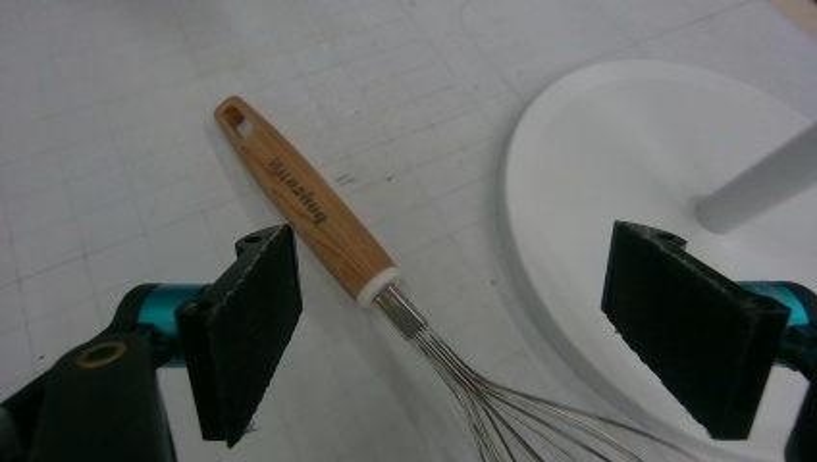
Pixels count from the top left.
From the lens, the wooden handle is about 16 centimetres away.
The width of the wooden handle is 2 centimetres.
